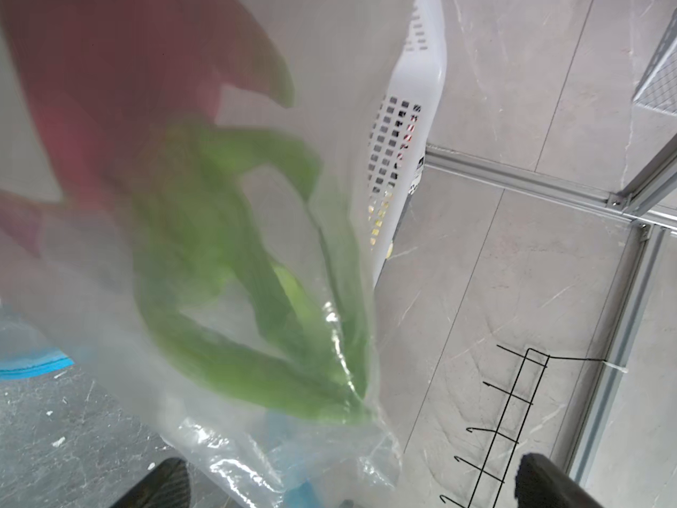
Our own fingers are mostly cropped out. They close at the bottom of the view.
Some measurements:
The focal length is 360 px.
Prompt: how far should the hand go to the side and up or down to be in front of the white basket located at (409, 105)
Response: Right: 6.3 cm and up: 6.7 cm.

Prompt: What's the approach-axis offset to the white basket located at (409, 105) from the fingertips?
Response: Around 37.7 cm.

